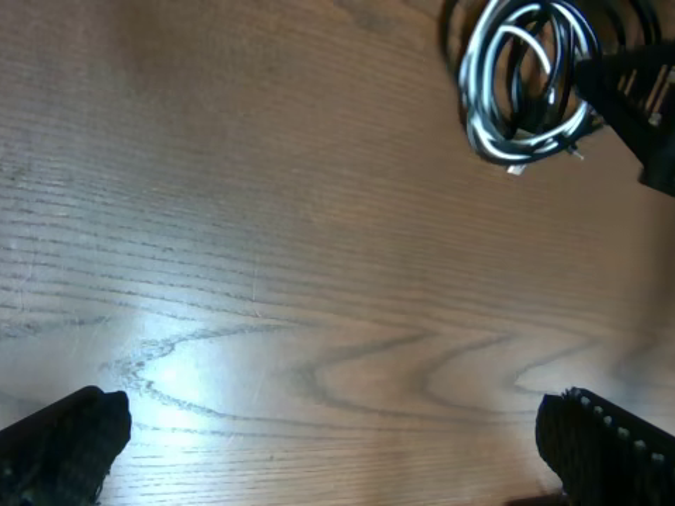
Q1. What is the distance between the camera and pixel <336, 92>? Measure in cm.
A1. About 25.2 centimeters from the camera.

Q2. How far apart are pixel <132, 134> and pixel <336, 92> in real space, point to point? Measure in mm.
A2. Roughly 108 millimeters in a straight line.

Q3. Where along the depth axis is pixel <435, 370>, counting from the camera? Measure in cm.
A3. Its depth is about 35.7 centimeters.

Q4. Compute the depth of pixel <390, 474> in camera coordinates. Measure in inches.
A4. The depth is 15.1 inches.

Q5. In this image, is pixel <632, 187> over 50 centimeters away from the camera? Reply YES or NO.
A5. NO

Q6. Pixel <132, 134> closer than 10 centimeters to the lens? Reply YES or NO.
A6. NO

